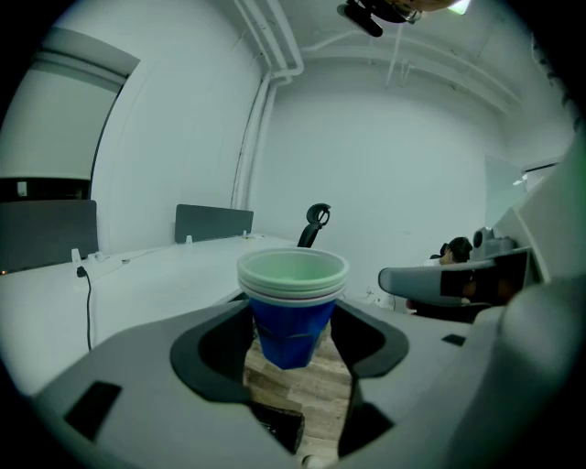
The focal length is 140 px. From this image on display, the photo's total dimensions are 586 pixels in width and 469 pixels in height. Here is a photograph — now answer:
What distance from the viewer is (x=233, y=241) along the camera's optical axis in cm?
106.5

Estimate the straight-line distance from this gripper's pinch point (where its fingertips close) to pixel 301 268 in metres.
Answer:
0.025

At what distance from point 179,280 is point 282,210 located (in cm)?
124.5

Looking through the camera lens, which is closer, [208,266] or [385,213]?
[208,266]

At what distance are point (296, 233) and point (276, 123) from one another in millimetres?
1384

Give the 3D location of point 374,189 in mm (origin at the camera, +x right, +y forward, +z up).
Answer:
(865, 1305, 481)

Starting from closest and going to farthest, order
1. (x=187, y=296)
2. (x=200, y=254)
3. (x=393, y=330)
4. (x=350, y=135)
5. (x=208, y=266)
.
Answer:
(x=393, y=330) → (x=187, y=296) → (x=208, y=266) → (x=200, y=254) → (x=350, y=135)

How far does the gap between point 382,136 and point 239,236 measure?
188.8cm

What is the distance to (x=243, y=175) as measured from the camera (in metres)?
1.240

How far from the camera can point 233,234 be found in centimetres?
119.3

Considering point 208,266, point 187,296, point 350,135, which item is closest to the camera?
point 187,296

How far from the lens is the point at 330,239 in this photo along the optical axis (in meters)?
1.466

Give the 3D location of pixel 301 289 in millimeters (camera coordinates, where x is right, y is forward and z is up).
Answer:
(4, 70, -30)

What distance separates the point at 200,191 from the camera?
90.5 centimetres

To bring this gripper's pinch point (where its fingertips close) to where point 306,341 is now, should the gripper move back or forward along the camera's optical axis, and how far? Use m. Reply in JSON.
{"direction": "back", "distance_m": 0.019}

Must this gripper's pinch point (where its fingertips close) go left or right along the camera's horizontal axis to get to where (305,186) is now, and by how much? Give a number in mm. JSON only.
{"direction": "right", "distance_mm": 122}

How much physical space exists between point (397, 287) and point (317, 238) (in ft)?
4.589

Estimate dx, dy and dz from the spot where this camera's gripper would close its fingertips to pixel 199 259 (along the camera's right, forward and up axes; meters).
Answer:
(-0.475, 0.494, -0.072)

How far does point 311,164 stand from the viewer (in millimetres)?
1410

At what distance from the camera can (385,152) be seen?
1.226 m

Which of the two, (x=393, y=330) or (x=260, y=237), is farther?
(x=260, y=237)

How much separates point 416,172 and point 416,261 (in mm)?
1010

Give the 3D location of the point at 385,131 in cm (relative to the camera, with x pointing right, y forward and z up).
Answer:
(105.4, 118.3, 117.5)

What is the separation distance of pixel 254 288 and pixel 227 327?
0.107 ft

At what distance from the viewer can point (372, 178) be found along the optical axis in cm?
129.8

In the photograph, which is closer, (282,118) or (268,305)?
(268,305)

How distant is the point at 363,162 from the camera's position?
1.295 meters
